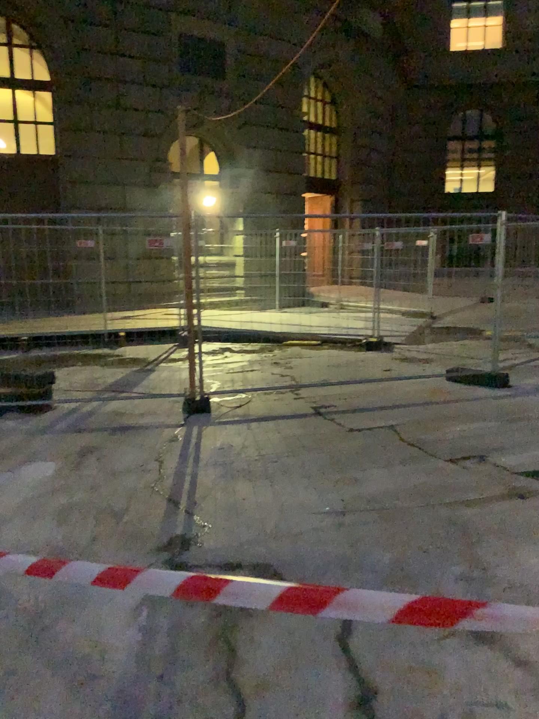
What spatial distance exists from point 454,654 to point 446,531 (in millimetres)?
1107

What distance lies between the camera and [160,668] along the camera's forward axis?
7.32 feet

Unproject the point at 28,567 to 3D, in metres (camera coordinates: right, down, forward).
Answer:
(-0.51, 0.45, 1.26)

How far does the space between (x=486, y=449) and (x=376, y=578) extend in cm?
226

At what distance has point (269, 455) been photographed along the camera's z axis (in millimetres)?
4719

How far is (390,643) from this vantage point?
93.2 inches

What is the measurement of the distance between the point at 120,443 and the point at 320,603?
4.29m

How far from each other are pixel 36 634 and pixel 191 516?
1233mm

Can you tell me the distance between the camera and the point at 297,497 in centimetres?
386

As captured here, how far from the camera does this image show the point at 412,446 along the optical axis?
4.95 m

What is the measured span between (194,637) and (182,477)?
73.2 inches

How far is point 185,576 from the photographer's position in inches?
42.2

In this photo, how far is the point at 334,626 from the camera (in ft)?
8.18

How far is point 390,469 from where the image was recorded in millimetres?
4387

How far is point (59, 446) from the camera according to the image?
4.90 m

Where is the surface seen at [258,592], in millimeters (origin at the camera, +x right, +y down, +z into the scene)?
(-17, 403, 999)

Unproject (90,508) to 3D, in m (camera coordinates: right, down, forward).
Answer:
(-1.11, 0.98, 3.72)
